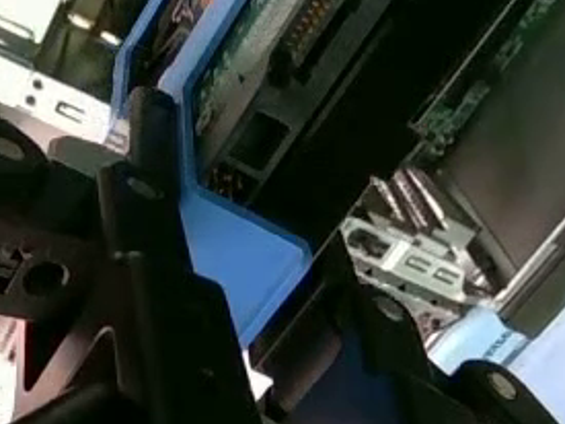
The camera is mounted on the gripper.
**the depth at point column 187, row 52?
A: 0.34 m
B: 0.16 m**
B

**the depth at point column 444, row 400?
A: 0.06 m
B: 0.04 m
C: 0.11 m
D: 0.18 m**
C

**the depth at point column 274, row 274?
A: 0.20 m
B: 0.13 m**
B

**the depth at point column 99, row 83?
A: 0.20 m
B: 0.11 m
C: 0.36 m
D: 0.06 m**
C

